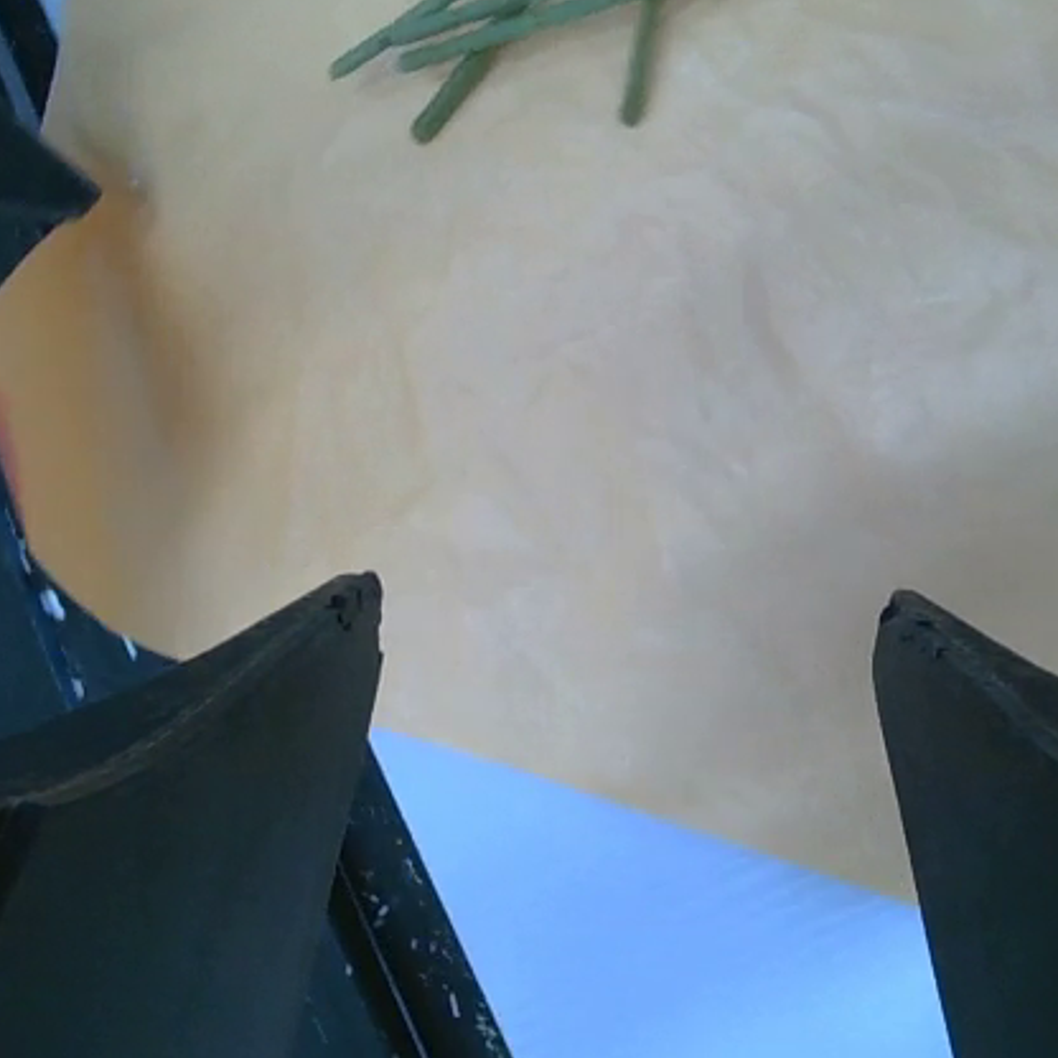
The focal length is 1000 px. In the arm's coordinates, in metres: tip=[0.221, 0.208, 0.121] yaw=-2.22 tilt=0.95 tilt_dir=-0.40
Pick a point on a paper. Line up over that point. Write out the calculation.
Paper: at (1000, 273)
Spot straight below the gripper: (767, 574)
Offset right in the image ≈ 0.057 m
Offset up in the image ≈ 0.071 m
Image right, in the arm's axes = (cos(yaw), sin(yaw)) = (cos(-2.22), sin(-2.22)) = (-0.605, -0.797)
Image up, in the arm's axes = (-sin(yaw), cos(yaw)) = (0.797, -0.605)
Move = offset right × image right + offset up × image up = 0.057 × (-0.605, -0.797) + 0.071 × (0.797, -0.605) = (0.022, -0.088) m
Goal = tip + move = (0.221, 0.208) + (0.022, -0.088) = (0.243, 0.120) m
Distance to move = √(0.022² + (-0.088)²) = 0.091 m
Lined up before moving (within 0.02 m)? 0.091 ≥ 0.02, so no
